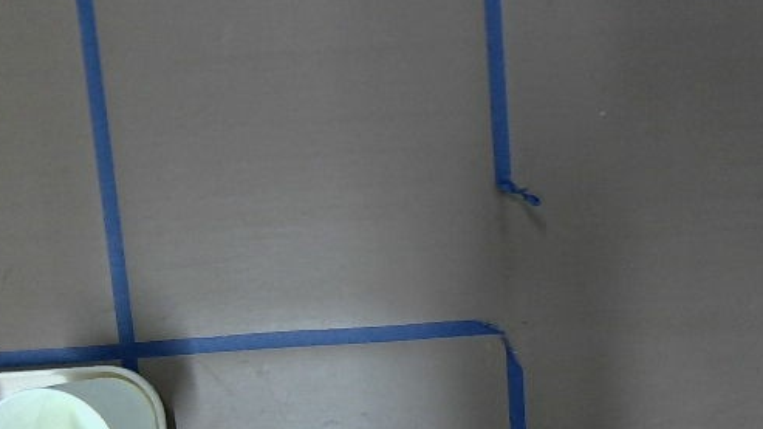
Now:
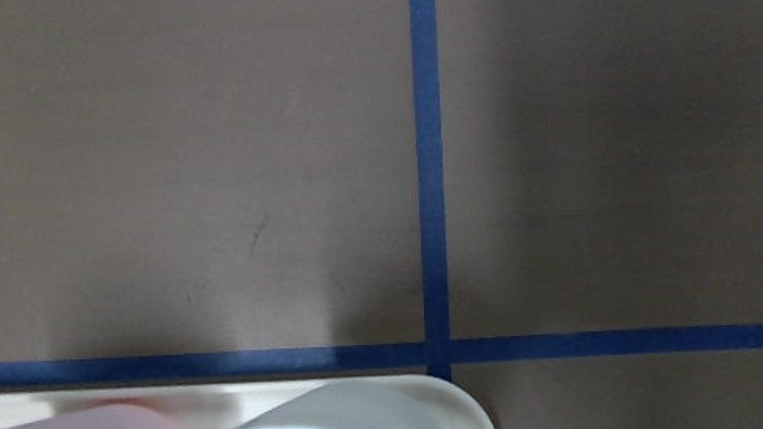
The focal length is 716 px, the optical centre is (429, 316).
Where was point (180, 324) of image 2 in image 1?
out of view
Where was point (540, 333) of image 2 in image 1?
[199, 338]
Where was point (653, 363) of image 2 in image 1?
[275, 357]
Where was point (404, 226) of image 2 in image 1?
[103, 268]
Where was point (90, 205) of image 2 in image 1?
out of view
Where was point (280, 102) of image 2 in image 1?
[16, 186]
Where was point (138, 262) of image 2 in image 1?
out of view
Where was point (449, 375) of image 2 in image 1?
[135, 366]
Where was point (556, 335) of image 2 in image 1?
[208, 339]
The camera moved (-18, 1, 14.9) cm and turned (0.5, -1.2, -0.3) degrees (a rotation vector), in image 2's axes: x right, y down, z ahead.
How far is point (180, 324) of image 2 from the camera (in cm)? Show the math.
Match in image 1: out of view, so can't triangulate
Depth by eye: about 29.7 cm
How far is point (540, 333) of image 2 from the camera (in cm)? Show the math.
Match in image 1: (199, 338)
Lens distortion: small
Without the rotation = (199, 338) rotated by (-0.5, 1.2, 0.3) degrees = (215, 343)
Parallax in x = 215 - 540 = -325 px
Pixels from centre = 215 - 429 = -214 px
Depth = (focal length * move right - pixels from centre * move ahead) / parallax = (716 * (-18) - (-214) * 14.9) / (-325) = (-12888 - (-3188.6)) / (-325) = -9699.4 / (-325) = 29.8 cm
